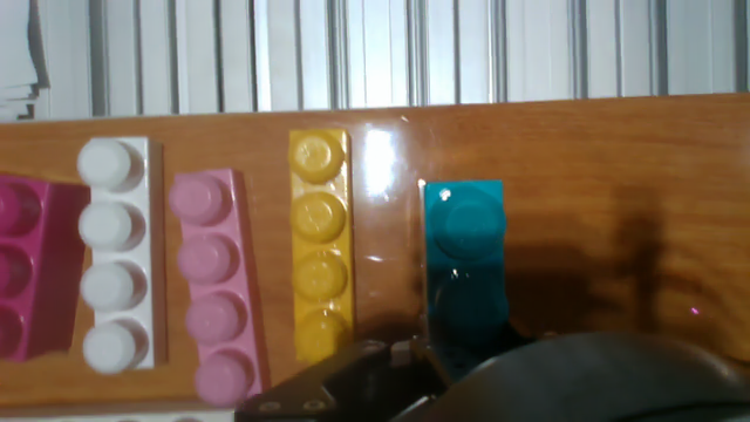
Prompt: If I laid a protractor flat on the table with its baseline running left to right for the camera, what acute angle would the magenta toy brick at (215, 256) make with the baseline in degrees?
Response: 83°.

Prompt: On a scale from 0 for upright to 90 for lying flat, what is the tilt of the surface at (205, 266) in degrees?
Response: 88°.

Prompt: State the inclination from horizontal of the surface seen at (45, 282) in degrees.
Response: 86°.

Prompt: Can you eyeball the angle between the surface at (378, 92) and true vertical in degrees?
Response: 90°.

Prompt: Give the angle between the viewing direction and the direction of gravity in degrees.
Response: 2°.

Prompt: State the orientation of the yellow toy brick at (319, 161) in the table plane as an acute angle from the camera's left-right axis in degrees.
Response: 89°.

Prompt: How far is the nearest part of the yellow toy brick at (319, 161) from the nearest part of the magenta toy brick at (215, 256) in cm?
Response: 2.1cm.

